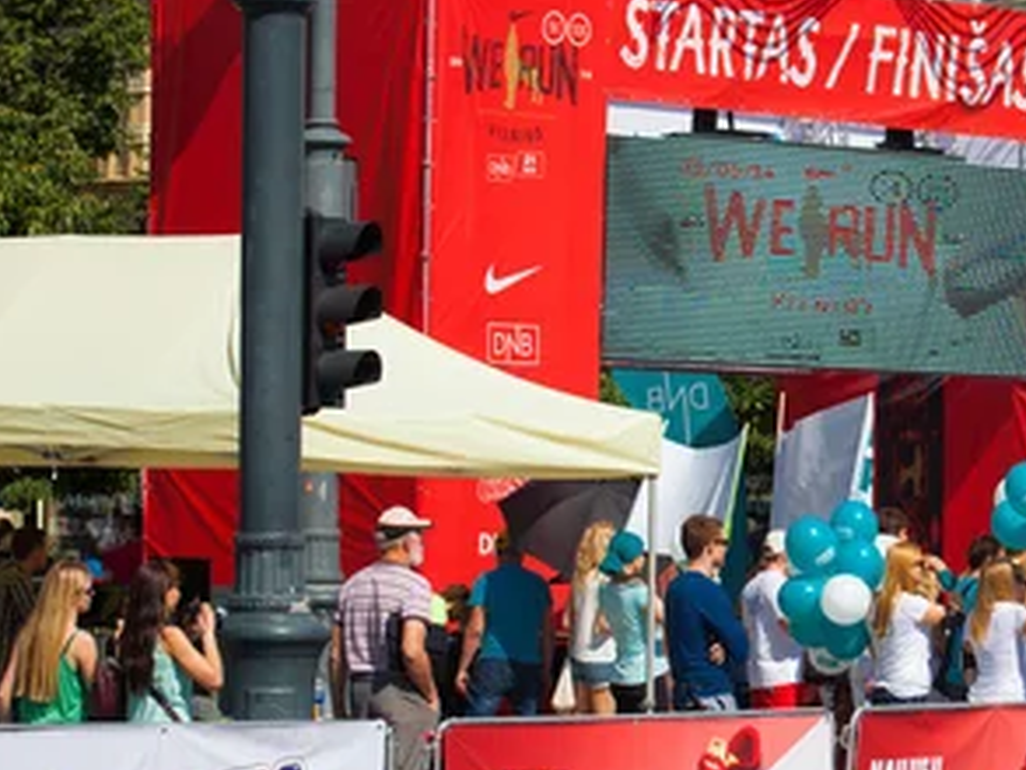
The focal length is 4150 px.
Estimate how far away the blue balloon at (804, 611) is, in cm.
2082.8
